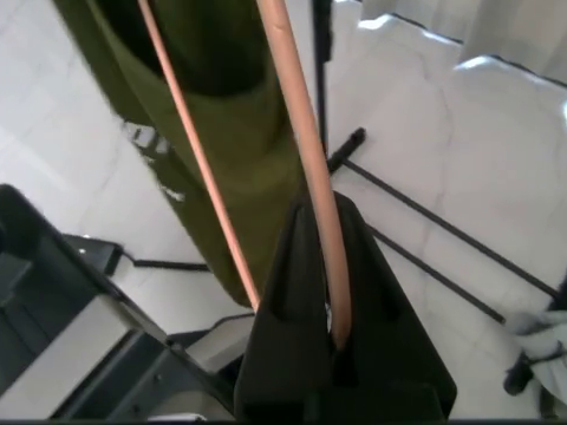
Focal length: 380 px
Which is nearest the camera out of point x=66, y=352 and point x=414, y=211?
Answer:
point x=66, y=352
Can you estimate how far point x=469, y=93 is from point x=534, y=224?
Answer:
0.50 m
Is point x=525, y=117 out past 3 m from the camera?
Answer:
no
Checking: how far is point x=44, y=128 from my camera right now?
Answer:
1.42 m
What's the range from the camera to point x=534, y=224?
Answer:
1.07 m
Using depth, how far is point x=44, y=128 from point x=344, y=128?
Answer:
1.11 m
